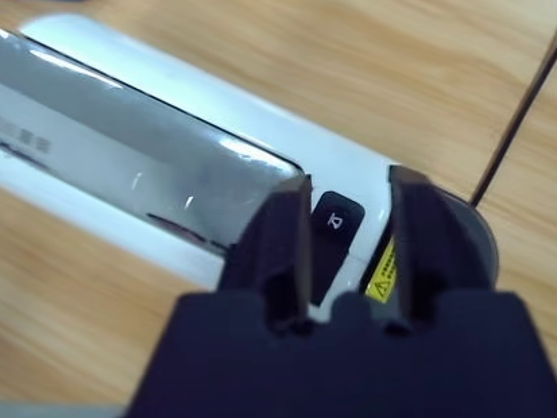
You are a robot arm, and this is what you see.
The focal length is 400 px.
[request] what depth is the small black button at (337, 221) at
In cm, please. Use a full sentence.
[reply] The camera sees the small black button at (337, 221) at a depth of 16.7cm.
[request] How far is the coffee machine at (136, 173) from where the picture was taken in cm? Use a full sentence.
[reply] The distance between the camera and the coffee machine at (136, 173) comes out to 18.4cm.
[request] Estimate how far from the lens the spot at (169, 18) is. In cm, please. Use a full sentence.
[reply] The range from the camera to the spot at (169, 18) is 41.9cm.
[request] Along the viewing direction, how far away is the spot at (8, 393) in cm? Use a full sentence.
[reply] The z-distance from the camera to the spot at (8, 393) is 43.9cm.
[request] Tell me the distance between the coffee machine at (136, 173) and the small black button at (337, 221). In cm, please. Use a full sentence.
[reply] Going straight from the coffee machine at (136, 173) to the small black button at (337, 221) covers 8.9cm.
[request] How far back from the lens is the spot at (461, 100) in cm? Use a full sentence.
[reply] The distance from the camera to the spot at (461, 100) is 36.6cm.
[request] How far is the spot at (399, 143) from me, looking through this camera in cm? Use a full sentence.
[reply] Seen from the camera, the spot at (399, 143) lies at a depth of 37.6cm.
